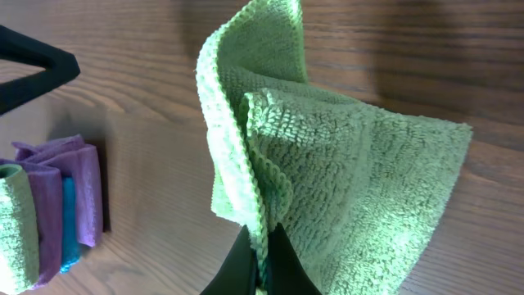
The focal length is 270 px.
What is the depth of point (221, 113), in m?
0.083
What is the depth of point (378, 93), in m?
0.186
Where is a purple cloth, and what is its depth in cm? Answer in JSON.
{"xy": [44, 176], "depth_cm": 29.5}
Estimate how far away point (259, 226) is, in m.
0.075
